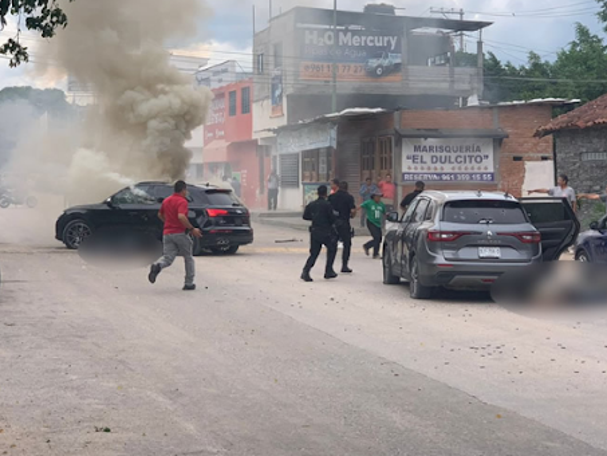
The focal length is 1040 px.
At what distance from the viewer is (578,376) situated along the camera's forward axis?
8983 mm

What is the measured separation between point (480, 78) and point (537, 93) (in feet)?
11.0

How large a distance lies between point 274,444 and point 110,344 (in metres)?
4.57

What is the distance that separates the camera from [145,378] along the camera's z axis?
8.93 meters

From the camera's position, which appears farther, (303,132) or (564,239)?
(303,132)

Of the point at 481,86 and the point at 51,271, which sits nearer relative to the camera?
the point at 51,271

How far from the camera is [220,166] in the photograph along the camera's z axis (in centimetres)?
6416

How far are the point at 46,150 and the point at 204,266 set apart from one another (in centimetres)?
2277

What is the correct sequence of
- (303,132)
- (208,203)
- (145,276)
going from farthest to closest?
(303,132) → (208,203) → (145,276)

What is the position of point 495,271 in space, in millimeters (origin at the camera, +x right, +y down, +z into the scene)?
(2641, 600, 14349)

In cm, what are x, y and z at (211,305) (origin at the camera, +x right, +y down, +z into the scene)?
(-126, 105, 1417)

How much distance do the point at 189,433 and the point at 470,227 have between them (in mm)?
8342

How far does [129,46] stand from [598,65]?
2662 cm

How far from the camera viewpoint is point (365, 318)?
12878 mm

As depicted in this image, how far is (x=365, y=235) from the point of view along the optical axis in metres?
32.0

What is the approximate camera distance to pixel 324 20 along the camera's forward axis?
54462 millimetres

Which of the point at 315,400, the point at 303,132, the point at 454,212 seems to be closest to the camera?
the point at 315,400

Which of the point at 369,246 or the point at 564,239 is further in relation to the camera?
the point at 369,246

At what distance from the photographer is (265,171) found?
55.8 meters

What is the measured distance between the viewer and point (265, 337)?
11300 mm

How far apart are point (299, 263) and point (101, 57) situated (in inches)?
621

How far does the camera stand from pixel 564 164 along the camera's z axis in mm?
30478

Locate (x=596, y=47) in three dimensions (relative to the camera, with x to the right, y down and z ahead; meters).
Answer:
(15.56, -9.56, 55.17)
